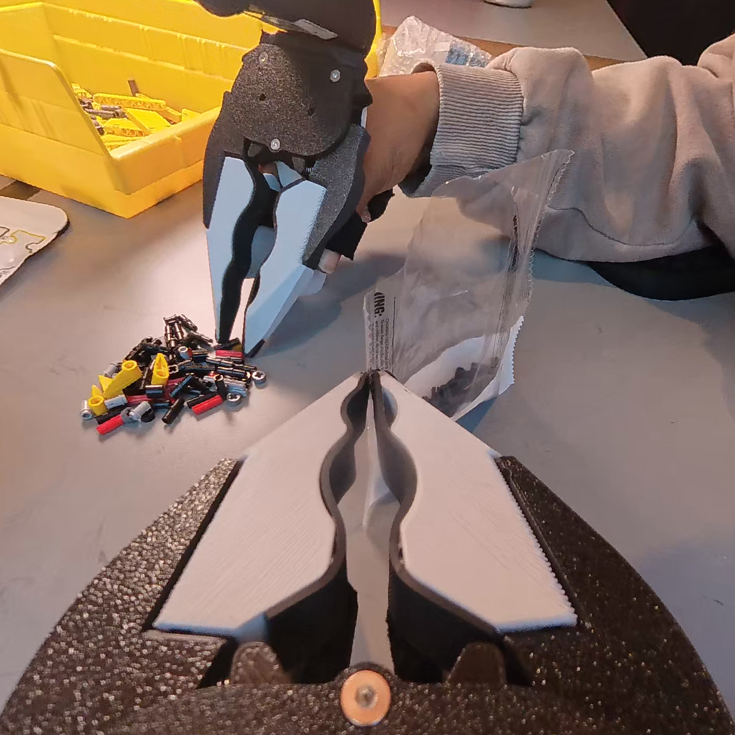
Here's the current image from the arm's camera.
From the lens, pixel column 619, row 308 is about 328 millimetres away.
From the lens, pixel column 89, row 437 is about 222 millimetres away.
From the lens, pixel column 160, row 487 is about 204 millimetres away.
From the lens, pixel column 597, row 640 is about 57 millimetres away.
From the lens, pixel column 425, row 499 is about 83 millimetres away.
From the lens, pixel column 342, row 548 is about 75 millimetres away.
